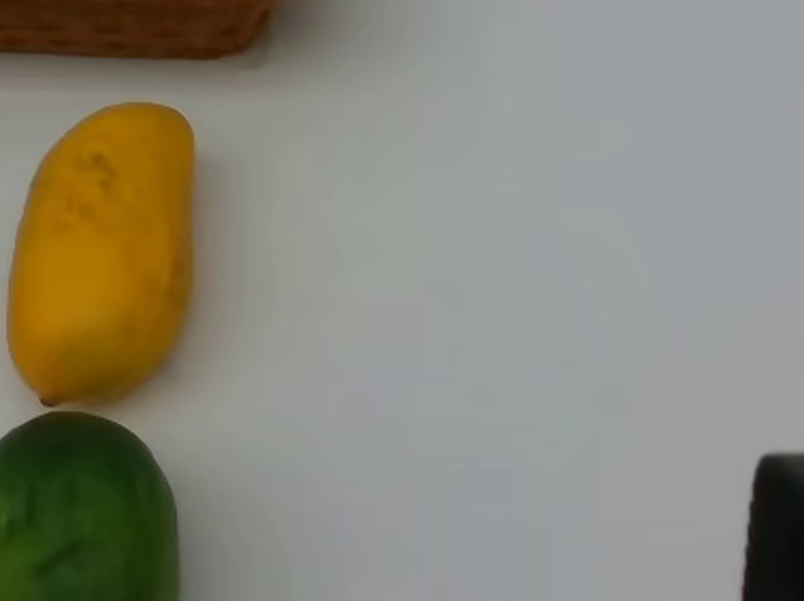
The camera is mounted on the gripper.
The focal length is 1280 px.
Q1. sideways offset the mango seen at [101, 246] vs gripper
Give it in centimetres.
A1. Left 6.1 centimetres.

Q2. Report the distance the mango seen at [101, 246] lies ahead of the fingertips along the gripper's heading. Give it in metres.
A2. 0.272 metres.

